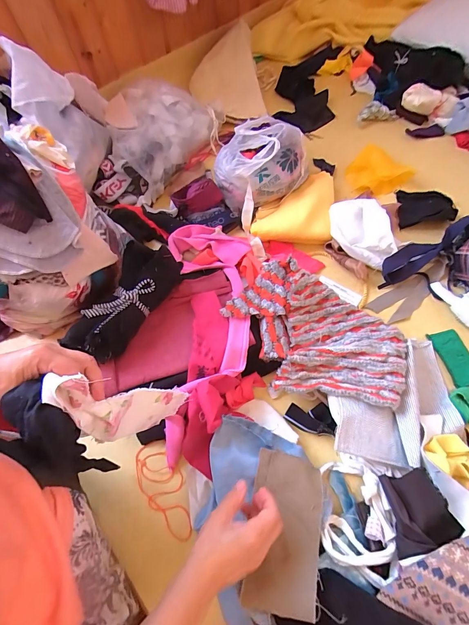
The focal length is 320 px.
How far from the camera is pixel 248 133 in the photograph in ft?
2.282

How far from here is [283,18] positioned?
3.721 ft

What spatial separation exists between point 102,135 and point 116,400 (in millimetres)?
757

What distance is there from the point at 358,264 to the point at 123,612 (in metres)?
0.643

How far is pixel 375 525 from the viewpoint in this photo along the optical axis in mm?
430

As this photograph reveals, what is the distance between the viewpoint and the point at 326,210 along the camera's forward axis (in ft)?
2.260

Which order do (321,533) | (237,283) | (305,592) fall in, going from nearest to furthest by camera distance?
1. (305,592)
2. (321,533)
3. (237,283)

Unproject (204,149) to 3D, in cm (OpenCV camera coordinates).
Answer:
(-8.7, -46.8, 90.5)

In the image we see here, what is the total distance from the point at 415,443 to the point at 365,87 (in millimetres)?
965

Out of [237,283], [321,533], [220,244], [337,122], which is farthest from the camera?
[337,122]

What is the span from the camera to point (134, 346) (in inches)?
20.98

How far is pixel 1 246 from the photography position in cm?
40.9

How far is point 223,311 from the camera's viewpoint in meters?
0.528

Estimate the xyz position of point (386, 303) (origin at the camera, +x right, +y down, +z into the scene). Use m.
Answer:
(0.295, -0.018, 0.614)

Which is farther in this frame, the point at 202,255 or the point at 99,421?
the point at 202,255

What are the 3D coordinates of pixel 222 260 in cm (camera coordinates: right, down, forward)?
(-2.4, -10.7, 64.1)

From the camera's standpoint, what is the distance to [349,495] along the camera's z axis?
0.471 meters

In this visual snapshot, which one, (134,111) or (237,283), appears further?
(134,111)

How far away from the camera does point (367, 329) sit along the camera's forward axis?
1.723 ft

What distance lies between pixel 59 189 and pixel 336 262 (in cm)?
51.0

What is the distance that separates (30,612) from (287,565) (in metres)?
0.274

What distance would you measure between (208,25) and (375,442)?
1.607 meters
